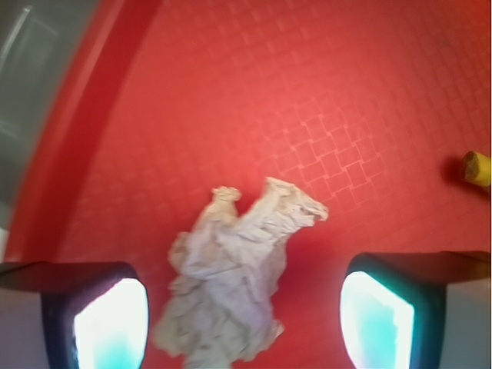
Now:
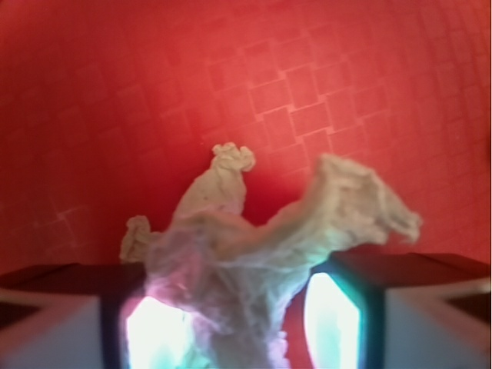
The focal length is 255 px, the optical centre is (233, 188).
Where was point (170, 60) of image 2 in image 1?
[228, 146]
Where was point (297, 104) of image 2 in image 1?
[304, 163]
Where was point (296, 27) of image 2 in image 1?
[298, 119]
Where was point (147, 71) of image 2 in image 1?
[215, 153]
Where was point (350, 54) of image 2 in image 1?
[334, 130]
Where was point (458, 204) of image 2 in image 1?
[427, 214]
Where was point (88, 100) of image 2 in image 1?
[181, 172]
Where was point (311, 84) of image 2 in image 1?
[312, 150]
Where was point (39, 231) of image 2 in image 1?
[151, 254]
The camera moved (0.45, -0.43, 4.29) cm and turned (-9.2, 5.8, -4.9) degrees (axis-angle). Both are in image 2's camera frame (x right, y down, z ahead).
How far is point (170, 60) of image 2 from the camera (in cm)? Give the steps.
Same point in image 1: (228, 146)
Lens distortion: small
Without the rotation = (228, 146) rotated by (9.2, -5.8, 4.9) degrees = (207, 101)
Disparity in y = 101 - 60 = 41 px
Pixels from centre = 101 - 188 = -87 px
Depth = (focal length * move down - pixels from centre * move ahead) / disparity = (255 * (-0.43) - (-87) * 4.29) / 41 = (-109.65 - (-373.23)) / 41 = 263.58 / 41 = 6.4 cm
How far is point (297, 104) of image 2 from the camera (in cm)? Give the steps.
Same point in image 1: (304, 163)
Lens distortion: small
Without the rotation = (304, 163) rotated by (9.2, -5.8, 4.9) degrees = (282, 127)
Disparity in y = 127 - 104 = 23 px
Pixels from centre = 127 - 188 = -61 px
Depth = (focal length * move down - pixels from centre * move ahead) / disparity = (255 * (-0.43) - (-61) * 4.29) / 23 = (-109.65 - (-261.69)) / 23 = 152.04 / 23 = 6.6 cm
